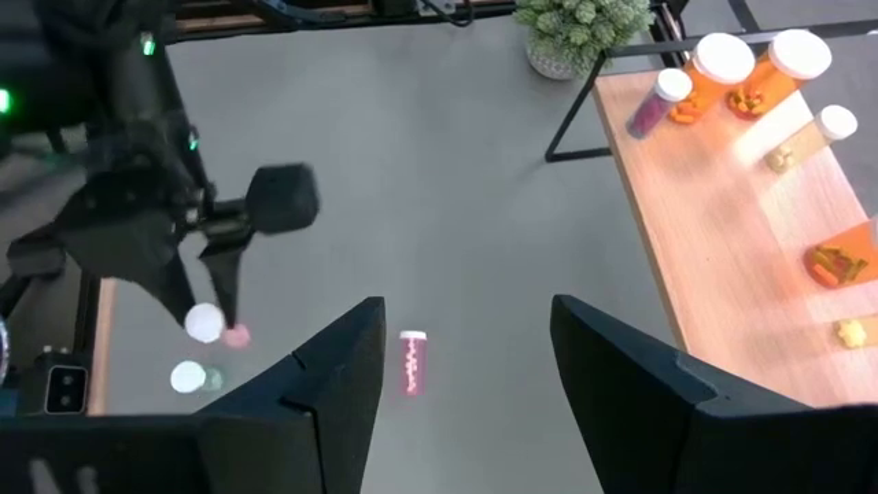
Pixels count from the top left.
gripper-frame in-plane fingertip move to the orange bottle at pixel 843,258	11.8 in right and 2.8 in down
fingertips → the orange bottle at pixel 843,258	14.9 in
